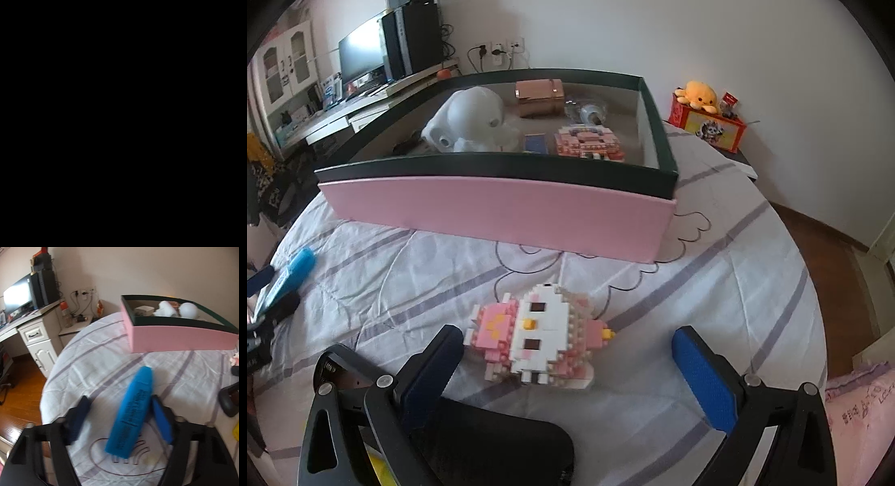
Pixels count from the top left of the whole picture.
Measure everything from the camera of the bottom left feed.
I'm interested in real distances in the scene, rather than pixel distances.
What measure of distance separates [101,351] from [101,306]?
3.548 ft

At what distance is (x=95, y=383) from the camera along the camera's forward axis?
132mm

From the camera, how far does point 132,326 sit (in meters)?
0.151

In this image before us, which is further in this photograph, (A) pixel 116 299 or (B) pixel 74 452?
(A) pixel 116 299

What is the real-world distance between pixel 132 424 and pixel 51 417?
0.293ft

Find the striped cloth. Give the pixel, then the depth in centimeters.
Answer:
[92, 361], 16.2 centimeters

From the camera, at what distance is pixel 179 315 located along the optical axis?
0.685 feet

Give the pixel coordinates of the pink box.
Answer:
(182,337)

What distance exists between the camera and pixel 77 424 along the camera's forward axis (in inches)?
3.09

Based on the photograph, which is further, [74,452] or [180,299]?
[180,299]

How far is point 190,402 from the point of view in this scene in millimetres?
105

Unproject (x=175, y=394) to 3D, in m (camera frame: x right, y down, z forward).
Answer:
(0.064, 0.032, 0.115)

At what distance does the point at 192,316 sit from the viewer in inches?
7.40

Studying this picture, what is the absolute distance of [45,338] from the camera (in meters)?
0.761

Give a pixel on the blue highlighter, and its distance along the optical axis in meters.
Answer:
(132, 416), 0.091 meters

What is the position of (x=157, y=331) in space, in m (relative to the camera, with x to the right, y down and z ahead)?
(0.056, -0.051, 0.153)

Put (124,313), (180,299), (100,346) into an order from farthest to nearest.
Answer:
(180,299) → (124,313) → (100,346)

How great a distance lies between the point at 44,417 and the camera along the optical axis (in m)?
0.105

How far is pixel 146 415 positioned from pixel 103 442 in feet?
0.159

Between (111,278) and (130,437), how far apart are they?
1295 millimetres
